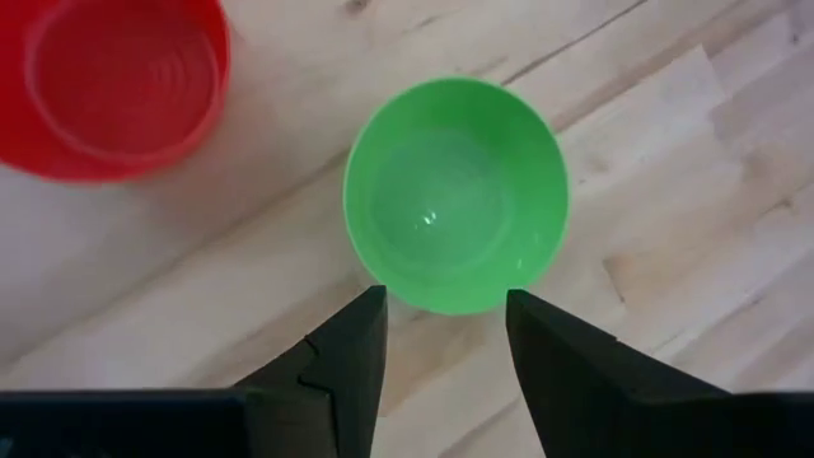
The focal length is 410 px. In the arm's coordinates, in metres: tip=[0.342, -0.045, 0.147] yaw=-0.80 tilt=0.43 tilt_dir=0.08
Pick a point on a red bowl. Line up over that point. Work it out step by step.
Red bowl: pixel (108, 79)
Going straight down, the gripper lands at: (373, 266)
Gap right in the image ≈ -0.132 m
Gap up in the image ≈ 0.098 m
Image right, in the arm's axes = (cos(yaw), sin(yaw)) = (cos(-0.80), sin(-0.80)) = (0.697, -0.717)
Image up, in the arm's axes = (-sin(yaw), cos(yaw)) = (0.717, 0.697)
Move = gap right × image right + gap up × image up = -0.132 × (0.697, -0.717) + 0.098 × (0.717, 0.697) = (-0.022, 0.163) m
Goal = tip + move = (0.342, -0.045) + (-0.022, 0.163) = (0.320, 0.118) m
Length of the move = √((-0.022)² + 0.163²) = 0.164 m
Lined up before moving (within 0.02 m)? 0.164 ≥ 0.02, so no
